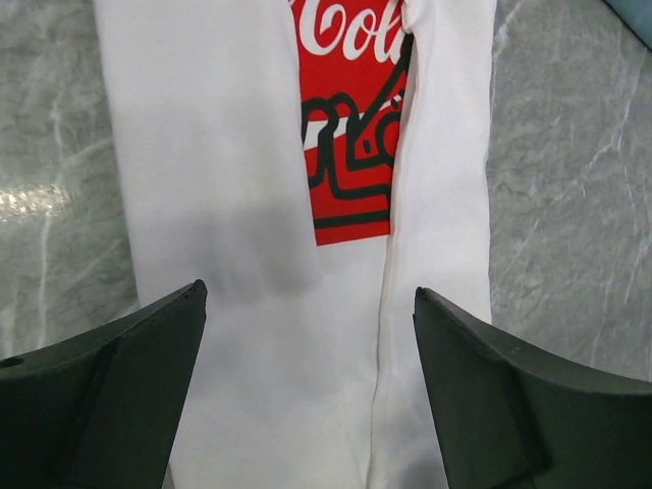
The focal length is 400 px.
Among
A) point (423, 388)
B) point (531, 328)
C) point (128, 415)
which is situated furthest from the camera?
point (531, 328)

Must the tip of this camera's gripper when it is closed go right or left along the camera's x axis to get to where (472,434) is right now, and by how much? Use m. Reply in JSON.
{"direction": "right", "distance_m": 0.039}

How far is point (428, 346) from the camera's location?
0.128 meters

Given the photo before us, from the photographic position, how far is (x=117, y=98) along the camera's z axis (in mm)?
199

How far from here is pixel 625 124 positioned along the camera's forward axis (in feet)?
1.479

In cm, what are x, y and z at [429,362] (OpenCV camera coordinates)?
(3.4, 3.7, 12.8)

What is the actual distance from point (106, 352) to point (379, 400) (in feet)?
0.787

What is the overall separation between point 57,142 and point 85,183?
22mm

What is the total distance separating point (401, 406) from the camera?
30.0 centimetres

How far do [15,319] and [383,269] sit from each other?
0.213 metres

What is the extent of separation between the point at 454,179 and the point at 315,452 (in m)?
0.223

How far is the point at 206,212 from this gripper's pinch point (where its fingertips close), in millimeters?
102

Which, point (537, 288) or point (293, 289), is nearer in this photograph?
point (293, 289)

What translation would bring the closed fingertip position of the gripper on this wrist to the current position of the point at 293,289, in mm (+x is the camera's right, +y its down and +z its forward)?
(-13, 9, 103)

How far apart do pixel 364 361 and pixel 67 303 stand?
185 millimetres

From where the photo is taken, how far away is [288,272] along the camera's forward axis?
0.820 ft

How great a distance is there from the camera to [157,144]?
0.686 feet

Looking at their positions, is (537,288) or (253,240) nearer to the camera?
(253,240)

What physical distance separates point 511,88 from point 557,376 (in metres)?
0.349

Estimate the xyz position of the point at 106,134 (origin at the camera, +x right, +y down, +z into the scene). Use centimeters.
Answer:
(-10.9, -5.6, 19.8)

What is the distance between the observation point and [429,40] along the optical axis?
0.293 meters

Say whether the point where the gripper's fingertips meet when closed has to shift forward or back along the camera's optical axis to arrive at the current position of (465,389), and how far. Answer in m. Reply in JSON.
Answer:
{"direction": "back", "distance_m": 0.054}

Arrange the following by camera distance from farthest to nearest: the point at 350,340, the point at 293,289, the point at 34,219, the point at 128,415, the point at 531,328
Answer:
1. the point at 531,328
2. the point at 350,340
3. the point at 293,289
4. the point at 34,219
5. the point at 128,415

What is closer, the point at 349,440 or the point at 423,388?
the point at 349,440

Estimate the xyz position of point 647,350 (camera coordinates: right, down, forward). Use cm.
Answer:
(40.7, 13.1, 49.7)

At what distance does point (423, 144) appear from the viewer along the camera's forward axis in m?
0.296

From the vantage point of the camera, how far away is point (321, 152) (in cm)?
25.7
